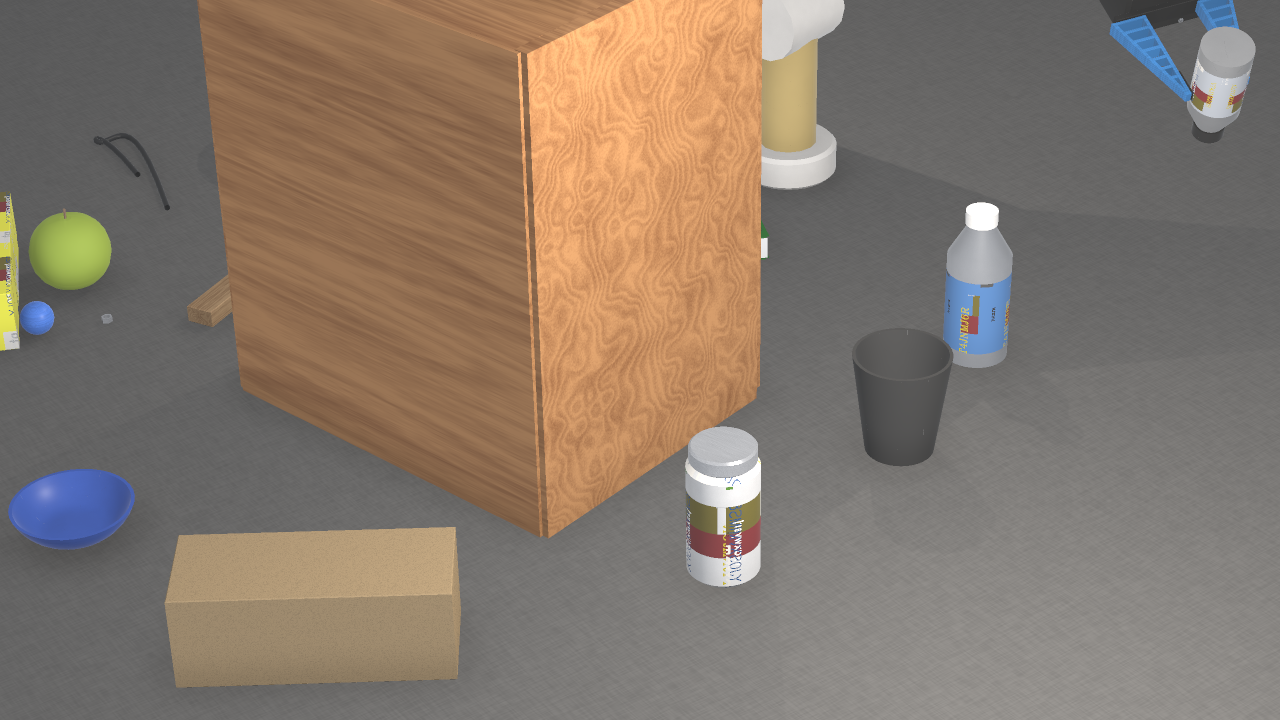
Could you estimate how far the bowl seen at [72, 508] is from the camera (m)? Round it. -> Looks like 2.4 m.
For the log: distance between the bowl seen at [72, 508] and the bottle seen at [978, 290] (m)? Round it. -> 0.8 m
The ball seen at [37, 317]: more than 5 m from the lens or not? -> no
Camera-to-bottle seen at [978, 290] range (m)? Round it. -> I'd estimate 2.5 m.
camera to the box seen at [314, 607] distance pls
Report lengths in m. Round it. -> Depth: 2.1 m.
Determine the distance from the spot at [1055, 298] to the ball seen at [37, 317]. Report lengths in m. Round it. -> Straight line: 1.0 m.
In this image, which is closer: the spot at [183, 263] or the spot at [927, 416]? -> The nearer one is the spot at [927, 416].
